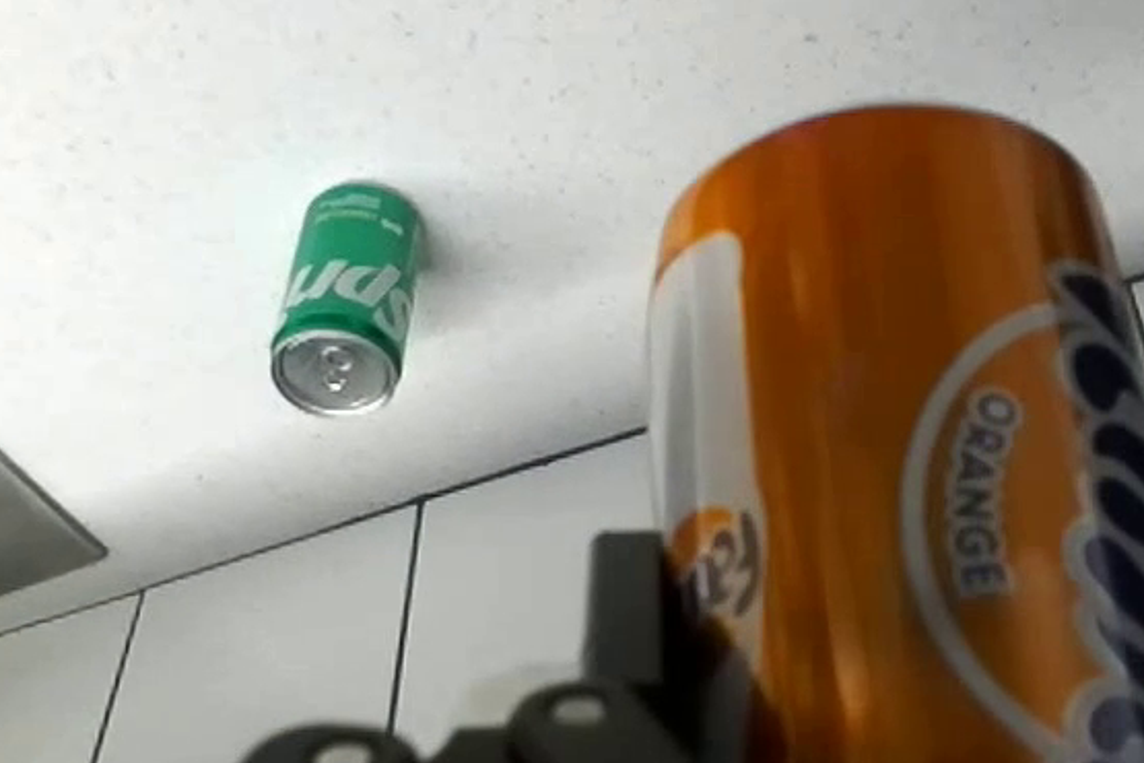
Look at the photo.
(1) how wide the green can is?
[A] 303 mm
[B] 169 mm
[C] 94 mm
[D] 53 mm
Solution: [D]
